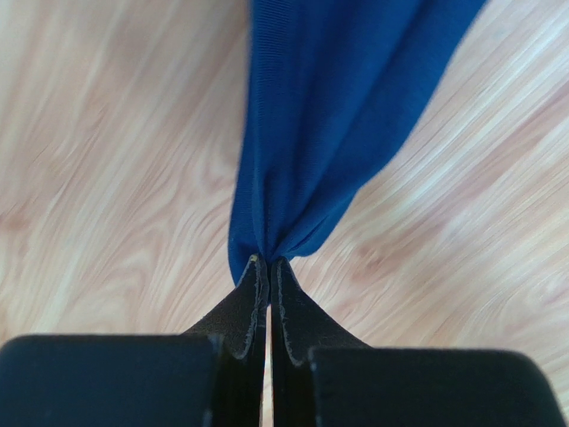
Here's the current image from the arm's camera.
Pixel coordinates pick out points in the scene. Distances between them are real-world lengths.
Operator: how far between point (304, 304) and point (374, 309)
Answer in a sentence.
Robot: In the real scene, point (304, 304) and point (374, 309) are separated by 16.5 cm, point to point.
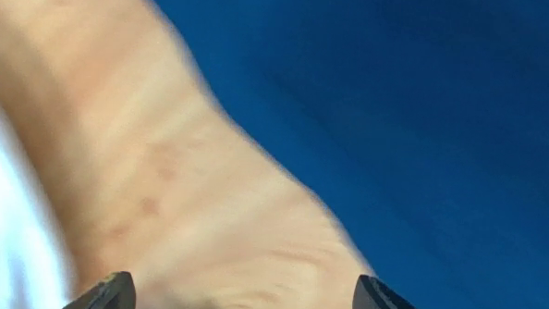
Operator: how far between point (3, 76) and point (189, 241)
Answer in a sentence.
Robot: In the real scene, point (3, 76) and point (189, 241) are separated by 13.3 cm, point to point.
